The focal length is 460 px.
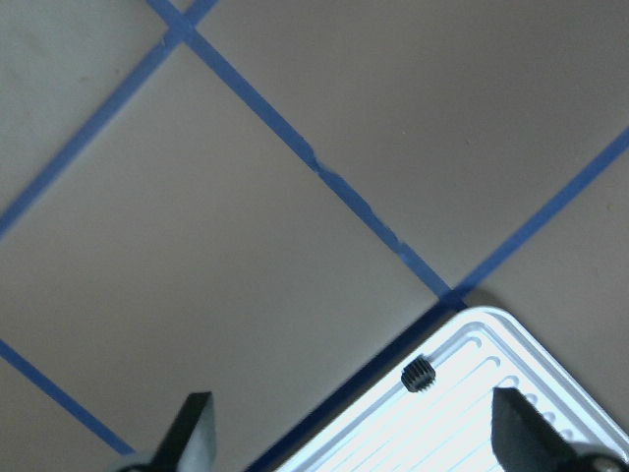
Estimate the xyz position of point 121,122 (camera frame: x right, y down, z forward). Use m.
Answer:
(-0.120, -0.070, 0.281)

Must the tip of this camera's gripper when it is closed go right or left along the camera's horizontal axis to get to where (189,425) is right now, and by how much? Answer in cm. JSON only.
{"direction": "left", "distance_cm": 4.6}

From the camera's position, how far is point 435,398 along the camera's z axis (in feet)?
1.037

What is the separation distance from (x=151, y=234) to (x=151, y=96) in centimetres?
8.6

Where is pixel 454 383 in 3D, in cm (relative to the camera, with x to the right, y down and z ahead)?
(9.5, 10.2, 31.4)

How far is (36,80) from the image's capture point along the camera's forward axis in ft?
0.905

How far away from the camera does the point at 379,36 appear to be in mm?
270

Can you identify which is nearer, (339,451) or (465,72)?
(465,72)

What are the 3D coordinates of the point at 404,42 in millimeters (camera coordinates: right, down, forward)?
(52, -114, 270)

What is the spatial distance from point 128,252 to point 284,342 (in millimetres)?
119

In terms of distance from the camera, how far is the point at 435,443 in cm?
32.3

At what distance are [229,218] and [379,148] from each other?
105 millimetres

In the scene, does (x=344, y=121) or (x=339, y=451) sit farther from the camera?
(x=339, y=451)

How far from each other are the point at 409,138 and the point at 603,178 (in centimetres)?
12.6

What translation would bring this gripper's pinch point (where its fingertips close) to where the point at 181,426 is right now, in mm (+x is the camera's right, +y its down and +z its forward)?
(-48, -6, -37)

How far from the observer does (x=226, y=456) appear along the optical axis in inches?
12.95

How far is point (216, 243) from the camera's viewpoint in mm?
296

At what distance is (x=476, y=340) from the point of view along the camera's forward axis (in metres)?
0.307

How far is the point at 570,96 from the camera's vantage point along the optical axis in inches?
10.89

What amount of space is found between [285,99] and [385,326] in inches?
6.34

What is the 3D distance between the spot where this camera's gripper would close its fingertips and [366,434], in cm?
18.3

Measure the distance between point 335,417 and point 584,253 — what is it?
0.648ft

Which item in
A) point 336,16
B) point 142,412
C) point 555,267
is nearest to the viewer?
point 336,16

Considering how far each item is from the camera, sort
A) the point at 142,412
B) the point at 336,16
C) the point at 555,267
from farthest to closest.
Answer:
the point at 142,412 → the point at 555,267 → the point at 336,16

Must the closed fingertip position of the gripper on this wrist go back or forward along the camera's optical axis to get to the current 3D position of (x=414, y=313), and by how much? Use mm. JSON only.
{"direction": "forward", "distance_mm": 145}

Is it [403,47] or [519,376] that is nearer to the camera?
[403,47]

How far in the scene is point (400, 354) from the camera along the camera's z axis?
1.022 feet
